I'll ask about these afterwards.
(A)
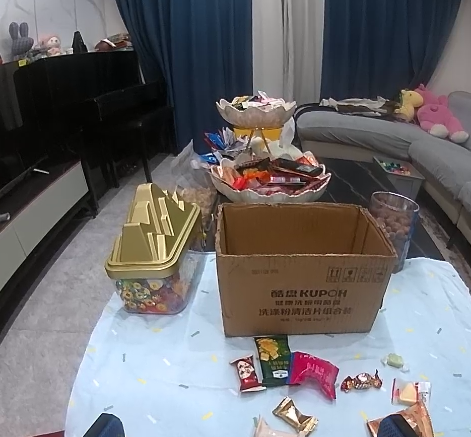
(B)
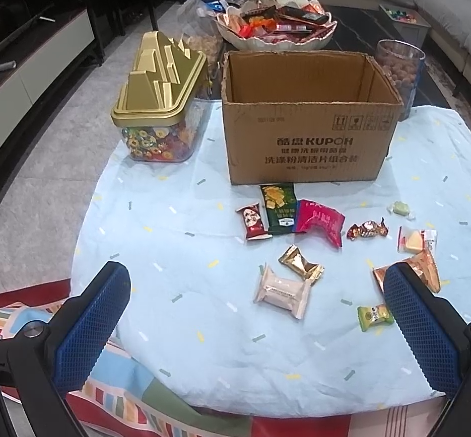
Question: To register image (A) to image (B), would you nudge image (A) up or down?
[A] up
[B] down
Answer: [A]

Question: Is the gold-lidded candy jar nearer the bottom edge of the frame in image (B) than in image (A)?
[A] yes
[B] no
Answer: [B]

